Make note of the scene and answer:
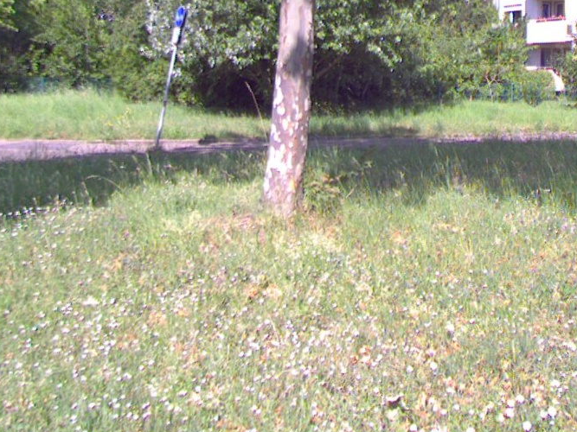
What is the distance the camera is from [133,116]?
74.1 feet

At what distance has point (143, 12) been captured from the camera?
3010 centimetres

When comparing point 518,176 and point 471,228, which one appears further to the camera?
point 518,176

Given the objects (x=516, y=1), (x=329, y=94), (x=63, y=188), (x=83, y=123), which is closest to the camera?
(x=63, y=188)

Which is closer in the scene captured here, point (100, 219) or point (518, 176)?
point (100, 219)

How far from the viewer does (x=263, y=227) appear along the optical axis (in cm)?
737

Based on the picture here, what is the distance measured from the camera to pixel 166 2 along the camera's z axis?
2941cm

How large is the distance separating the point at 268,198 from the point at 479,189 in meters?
3.57

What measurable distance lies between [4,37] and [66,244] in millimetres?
35618

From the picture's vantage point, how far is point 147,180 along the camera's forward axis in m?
10.3

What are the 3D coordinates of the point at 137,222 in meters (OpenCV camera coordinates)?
(-1.25, 0.04, 7.46)

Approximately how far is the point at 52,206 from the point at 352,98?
21320mm

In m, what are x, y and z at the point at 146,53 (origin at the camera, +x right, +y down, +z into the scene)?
(-4.26, -4.74, 26.17)

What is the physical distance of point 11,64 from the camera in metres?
38.9

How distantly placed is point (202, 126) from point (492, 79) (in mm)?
13398

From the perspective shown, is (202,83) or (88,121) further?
(202,83)

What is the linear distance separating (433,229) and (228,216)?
1892 millimetres

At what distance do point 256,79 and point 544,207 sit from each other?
18.2 m

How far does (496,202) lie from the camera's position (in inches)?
366

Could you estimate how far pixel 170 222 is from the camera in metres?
7.09

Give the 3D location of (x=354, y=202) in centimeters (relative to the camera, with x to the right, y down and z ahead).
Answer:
(65, -12, 840)

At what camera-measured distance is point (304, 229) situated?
744cm

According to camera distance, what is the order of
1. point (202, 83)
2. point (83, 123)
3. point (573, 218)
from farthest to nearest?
point (202, 83) > point (83, 123) > point (573, 218)
